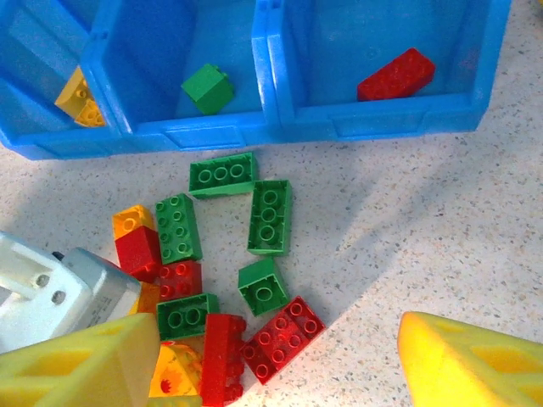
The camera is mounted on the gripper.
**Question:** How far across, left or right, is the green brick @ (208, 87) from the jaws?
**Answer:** 2.7 inches left.

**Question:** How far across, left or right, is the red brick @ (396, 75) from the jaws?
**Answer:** 4.3 inches right.

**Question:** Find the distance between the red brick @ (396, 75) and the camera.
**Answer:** 11.7 inches.

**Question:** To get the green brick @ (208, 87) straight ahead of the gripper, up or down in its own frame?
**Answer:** Up.

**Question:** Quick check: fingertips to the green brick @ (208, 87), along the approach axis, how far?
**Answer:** 11.3 inches.

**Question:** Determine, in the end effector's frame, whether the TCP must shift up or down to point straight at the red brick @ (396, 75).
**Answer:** Up.

